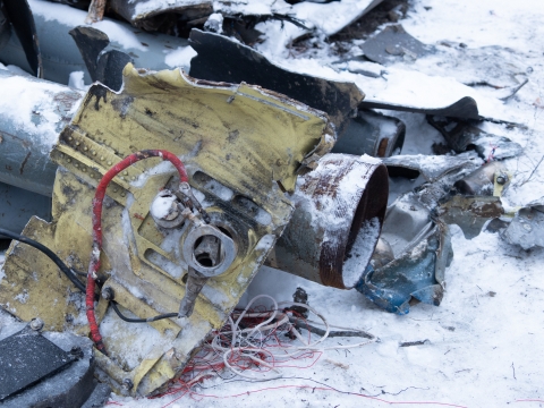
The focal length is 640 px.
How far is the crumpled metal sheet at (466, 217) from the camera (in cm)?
309.0
